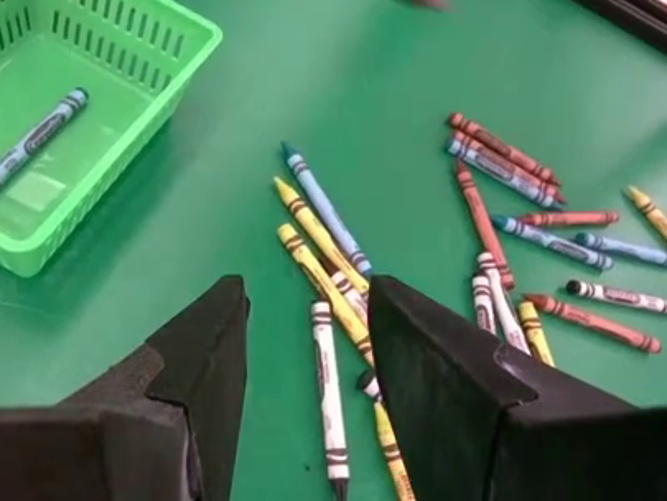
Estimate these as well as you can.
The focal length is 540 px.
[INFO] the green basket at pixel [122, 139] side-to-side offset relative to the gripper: left by 6.4 centimeters
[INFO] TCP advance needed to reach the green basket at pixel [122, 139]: 11.1 centimeters
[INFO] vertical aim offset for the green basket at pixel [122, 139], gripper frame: up by 0.9 centimeters
